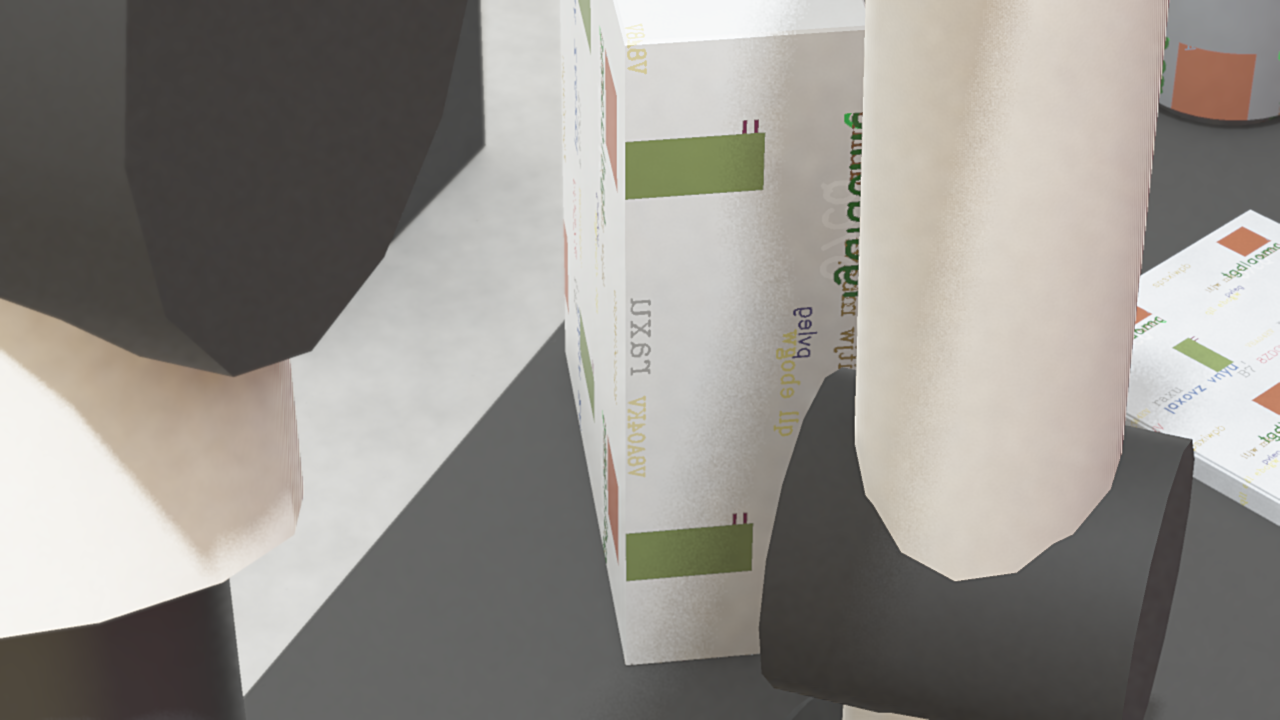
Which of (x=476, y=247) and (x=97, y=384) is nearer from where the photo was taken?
(x=97, y=384)

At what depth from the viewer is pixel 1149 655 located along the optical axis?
29.09 inches

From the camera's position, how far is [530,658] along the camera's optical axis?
88.3 centimetres

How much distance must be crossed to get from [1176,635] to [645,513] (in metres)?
0.171

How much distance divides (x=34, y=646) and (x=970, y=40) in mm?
346

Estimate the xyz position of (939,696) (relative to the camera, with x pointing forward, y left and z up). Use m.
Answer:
(0.720, -0.073, -0.082)

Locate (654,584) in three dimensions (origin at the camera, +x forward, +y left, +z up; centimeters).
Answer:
(86.2, -0.4, -6.5)

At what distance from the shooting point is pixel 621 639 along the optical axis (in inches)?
34.92

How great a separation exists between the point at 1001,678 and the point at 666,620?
0.181 meters

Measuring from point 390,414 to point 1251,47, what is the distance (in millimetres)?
1471

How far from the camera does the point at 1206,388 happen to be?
3.208 feet

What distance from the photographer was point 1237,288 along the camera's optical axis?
102.5cm

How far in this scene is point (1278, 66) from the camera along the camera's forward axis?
3.648 ft

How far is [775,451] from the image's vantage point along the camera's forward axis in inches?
33.05

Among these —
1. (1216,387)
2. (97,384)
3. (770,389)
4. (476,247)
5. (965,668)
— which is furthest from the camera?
(476,247)

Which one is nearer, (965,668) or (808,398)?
(965,668)

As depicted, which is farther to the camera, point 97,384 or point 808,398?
point 808,398

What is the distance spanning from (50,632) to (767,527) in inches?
22.28

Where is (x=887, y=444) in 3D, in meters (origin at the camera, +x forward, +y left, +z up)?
(0.694, -0.058, -0.020)

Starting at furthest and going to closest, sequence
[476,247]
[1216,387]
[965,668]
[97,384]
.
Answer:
1. [476,247]
2. [1216,387]
3. [965,668]
4. [97,384]

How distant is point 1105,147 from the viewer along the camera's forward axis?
0.626 metres

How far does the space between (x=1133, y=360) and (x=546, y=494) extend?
205 millimetres

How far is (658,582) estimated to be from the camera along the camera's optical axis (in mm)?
862
